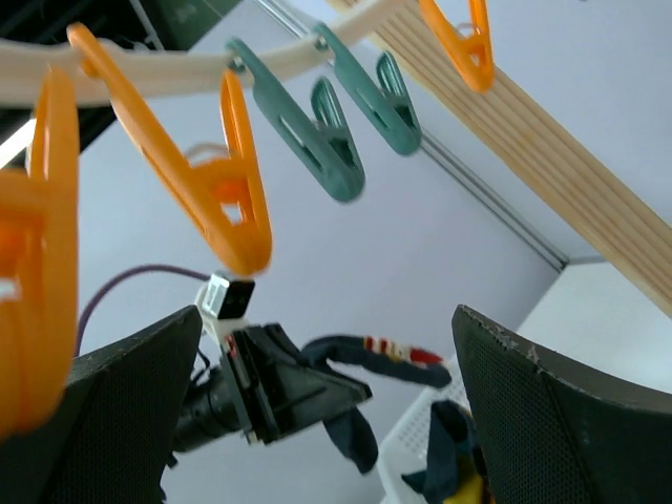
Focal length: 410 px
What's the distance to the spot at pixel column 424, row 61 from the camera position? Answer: 30.3 cm
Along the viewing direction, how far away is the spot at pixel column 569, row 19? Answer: 48.1 cm
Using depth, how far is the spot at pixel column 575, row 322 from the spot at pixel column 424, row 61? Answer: 57.8 cm
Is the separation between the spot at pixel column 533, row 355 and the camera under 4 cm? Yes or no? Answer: no
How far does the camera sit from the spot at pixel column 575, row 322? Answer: 69.1 cm
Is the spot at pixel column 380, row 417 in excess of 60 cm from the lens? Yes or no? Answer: yes
